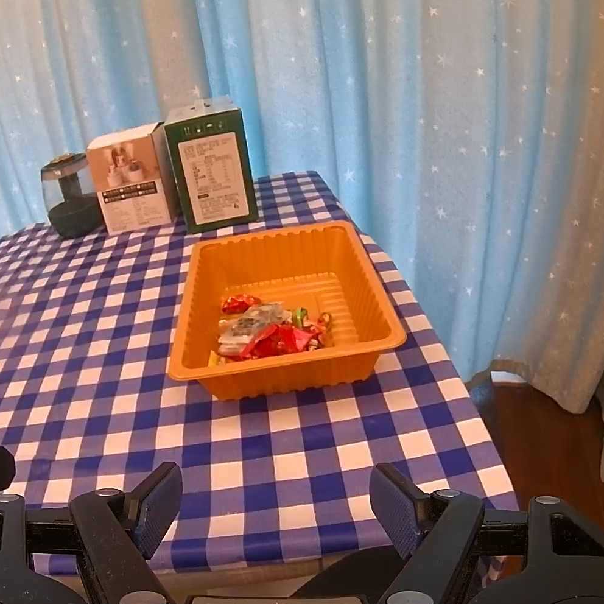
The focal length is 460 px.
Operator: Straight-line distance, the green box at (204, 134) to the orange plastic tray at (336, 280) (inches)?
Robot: 13.0
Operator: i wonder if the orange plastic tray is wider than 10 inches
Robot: no
